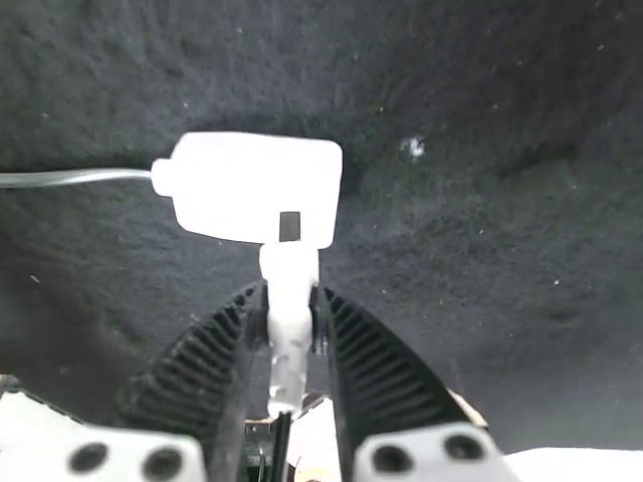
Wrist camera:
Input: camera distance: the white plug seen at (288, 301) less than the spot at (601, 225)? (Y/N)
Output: Y.
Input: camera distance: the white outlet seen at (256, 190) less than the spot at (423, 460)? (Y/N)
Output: N.
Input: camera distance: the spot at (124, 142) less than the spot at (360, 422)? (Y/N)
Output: N.
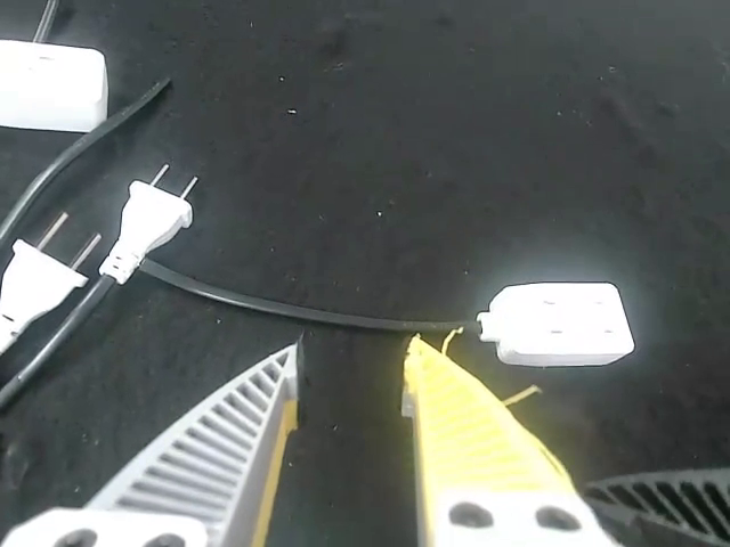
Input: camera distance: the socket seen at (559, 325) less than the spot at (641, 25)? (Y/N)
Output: Y.
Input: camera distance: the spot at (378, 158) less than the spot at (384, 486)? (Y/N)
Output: N.
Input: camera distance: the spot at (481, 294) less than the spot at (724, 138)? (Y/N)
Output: Y.
